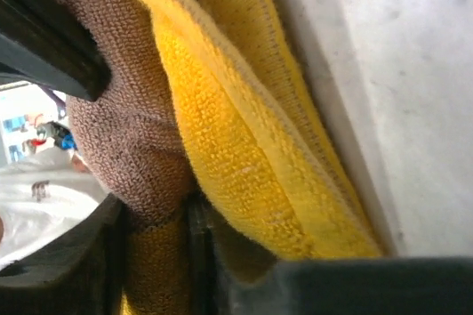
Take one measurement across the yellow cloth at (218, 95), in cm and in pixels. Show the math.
Physical size ~ 3.3 cm
Opposite edges: (177, 117), (292, 58)
Size in the image = sqrt((292 - 177)**2 + (117 - 58)**2) = 129 px
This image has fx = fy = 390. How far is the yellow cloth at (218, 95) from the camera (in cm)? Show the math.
Depth = focal length * physical size / size in the image = 390 * 3.3 / 129 = 10.0 cm
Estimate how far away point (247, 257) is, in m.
0.079
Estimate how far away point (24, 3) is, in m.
0.103
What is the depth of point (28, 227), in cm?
112.3
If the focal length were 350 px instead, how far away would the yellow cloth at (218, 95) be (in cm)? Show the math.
Depth = focal length * physical size / size in the image = 350 * 3.3 / 129 = 9.0 cm
